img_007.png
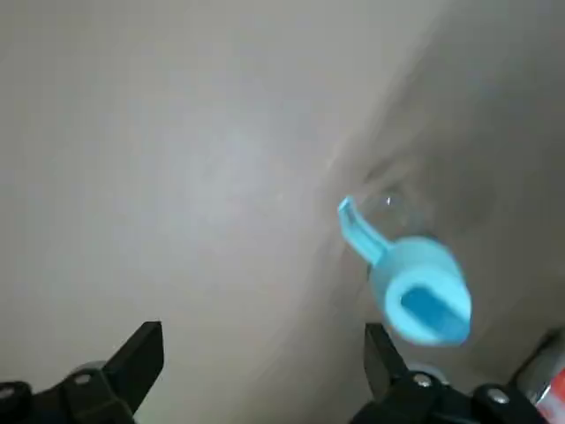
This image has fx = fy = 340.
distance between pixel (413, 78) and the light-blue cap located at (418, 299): 248 millimeters
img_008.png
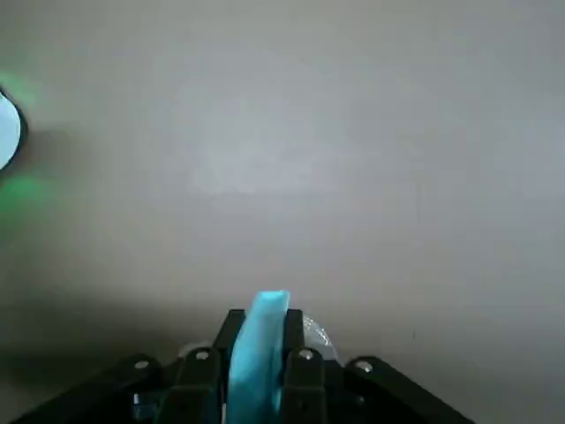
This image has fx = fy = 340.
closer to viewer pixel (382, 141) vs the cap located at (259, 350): The cap located at (259, 350)
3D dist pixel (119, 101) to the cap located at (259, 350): 554 millimeters
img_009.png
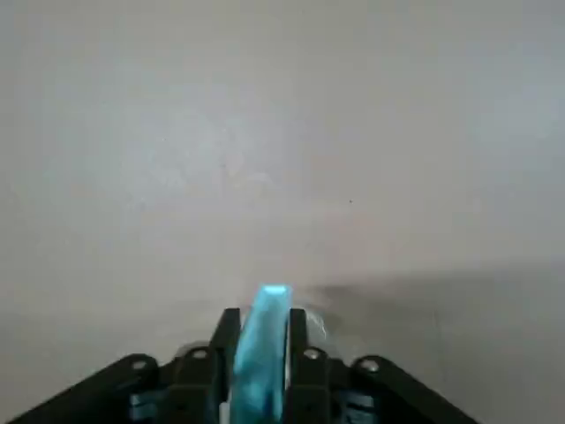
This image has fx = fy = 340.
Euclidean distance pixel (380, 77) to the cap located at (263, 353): 246 millimeters
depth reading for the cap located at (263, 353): 120 millimeters
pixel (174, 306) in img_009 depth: 292 millimeters
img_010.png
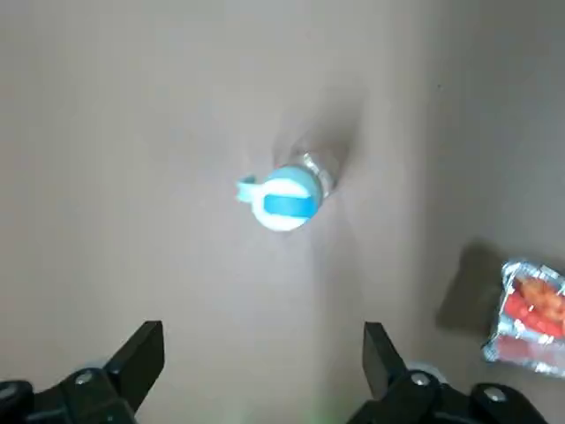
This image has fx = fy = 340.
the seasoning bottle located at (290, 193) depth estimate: 340 millimeters
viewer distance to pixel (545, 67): 436 millimeters
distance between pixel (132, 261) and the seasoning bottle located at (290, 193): 420 millimeters
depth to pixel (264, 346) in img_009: 124 millimeters
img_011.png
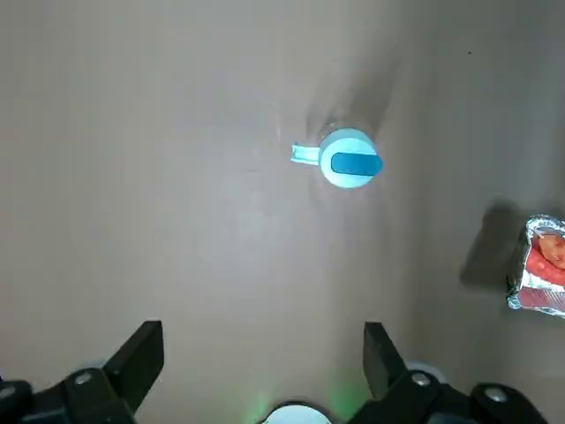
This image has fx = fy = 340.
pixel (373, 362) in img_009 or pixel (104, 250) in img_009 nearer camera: Pixel (373, 362) in img_009
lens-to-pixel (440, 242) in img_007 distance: 415 millimeters
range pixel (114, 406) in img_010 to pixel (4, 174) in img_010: 747 millimeters
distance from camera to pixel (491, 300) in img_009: 277 millimeters
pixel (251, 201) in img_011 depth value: 587 millimeters
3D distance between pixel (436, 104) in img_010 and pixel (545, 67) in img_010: 134 millimeters
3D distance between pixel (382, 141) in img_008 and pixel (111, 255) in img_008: 435 millimeters
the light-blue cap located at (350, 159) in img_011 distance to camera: 356 millimeters
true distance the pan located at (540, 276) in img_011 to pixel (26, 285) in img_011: 949 millimeters
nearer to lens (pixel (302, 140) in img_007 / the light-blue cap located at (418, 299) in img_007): The light-blue cap located at (418, 299) in img_007
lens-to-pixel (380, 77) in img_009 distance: 282 millimeters
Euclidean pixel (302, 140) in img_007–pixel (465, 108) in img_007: 183 millimeters
